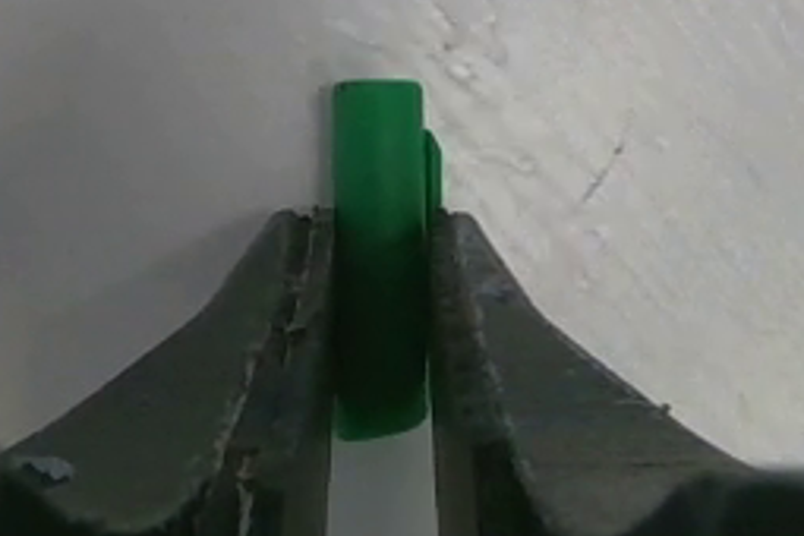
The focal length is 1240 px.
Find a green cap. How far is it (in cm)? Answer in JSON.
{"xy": [379, 149], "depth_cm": 14.0}
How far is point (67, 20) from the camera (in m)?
0.15
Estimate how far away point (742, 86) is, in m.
0.15
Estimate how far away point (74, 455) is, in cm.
7.6
